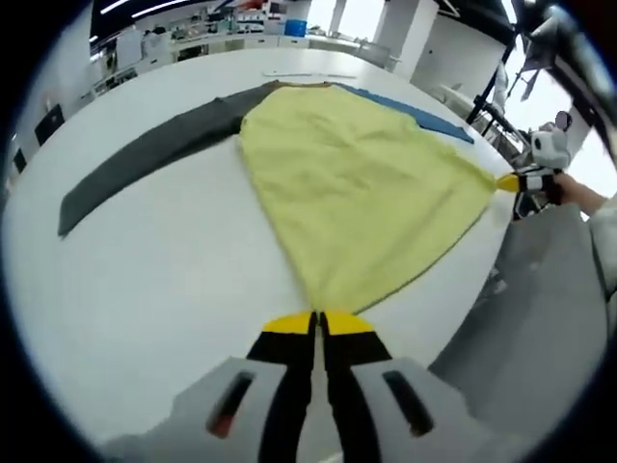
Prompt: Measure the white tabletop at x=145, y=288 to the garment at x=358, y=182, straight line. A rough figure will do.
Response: About 22 cm.

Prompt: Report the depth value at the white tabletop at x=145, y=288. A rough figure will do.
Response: About 11 cm.

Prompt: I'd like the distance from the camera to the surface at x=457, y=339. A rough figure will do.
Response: About 14 cm.

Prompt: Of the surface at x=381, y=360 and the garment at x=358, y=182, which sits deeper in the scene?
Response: The garment at x=358, y=182.

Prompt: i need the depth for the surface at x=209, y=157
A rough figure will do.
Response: About 20 cm.

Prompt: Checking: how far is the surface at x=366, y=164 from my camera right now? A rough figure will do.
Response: About 22 cm.

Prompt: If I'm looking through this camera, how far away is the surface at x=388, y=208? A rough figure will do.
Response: About 19 cm.

